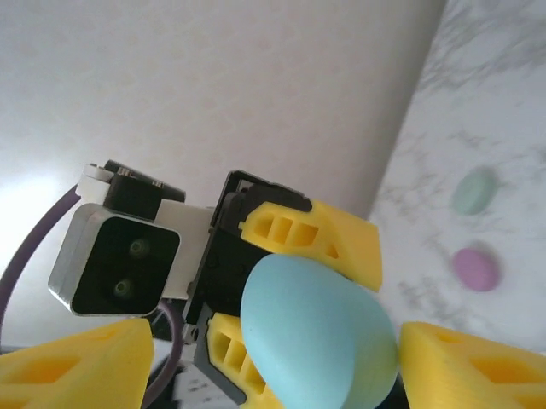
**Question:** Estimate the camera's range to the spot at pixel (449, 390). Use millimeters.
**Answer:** About 67 mm

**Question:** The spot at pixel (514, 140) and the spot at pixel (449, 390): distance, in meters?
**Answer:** About 0.469 m

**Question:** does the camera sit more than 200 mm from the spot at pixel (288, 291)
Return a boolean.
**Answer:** False

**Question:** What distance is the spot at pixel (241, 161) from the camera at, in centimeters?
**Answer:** About 68.0 cm

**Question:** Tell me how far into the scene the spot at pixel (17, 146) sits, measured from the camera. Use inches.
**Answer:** About 22.7 in

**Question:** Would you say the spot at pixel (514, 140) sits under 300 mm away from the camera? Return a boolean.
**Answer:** False

